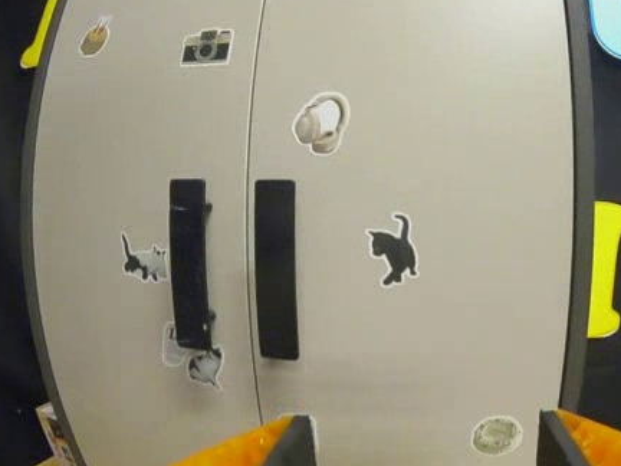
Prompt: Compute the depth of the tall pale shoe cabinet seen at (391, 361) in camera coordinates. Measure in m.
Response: 0.315 m.

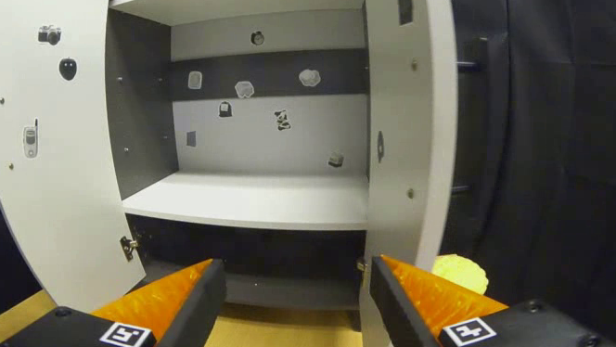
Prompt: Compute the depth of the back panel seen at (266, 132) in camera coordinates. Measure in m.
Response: 0.687 m.

